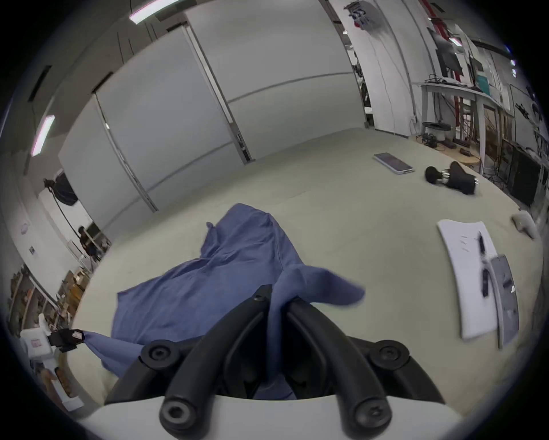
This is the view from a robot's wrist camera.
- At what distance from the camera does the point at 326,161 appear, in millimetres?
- 574mm.
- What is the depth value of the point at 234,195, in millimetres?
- 599mm.
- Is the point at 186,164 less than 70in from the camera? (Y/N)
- Y.
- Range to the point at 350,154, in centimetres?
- 55.3cm.
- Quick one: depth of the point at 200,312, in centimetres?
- 26.0cm.
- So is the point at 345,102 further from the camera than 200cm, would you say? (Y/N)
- N.
